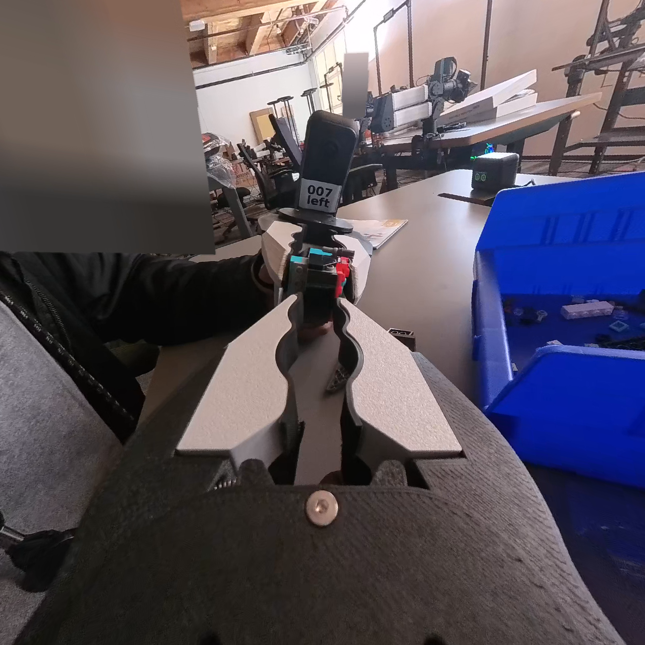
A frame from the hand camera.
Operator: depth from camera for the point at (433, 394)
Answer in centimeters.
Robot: 8.0 cm.
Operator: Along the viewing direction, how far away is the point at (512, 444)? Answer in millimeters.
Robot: 150 mm.
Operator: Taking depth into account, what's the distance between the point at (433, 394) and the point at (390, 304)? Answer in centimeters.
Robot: 24.9 cm.
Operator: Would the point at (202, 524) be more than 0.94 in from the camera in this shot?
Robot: Yes.
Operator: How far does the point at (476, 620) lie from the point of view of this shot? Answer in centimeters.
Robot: 3.9 cm.
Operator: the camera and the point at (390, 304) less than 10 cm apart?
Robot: No.
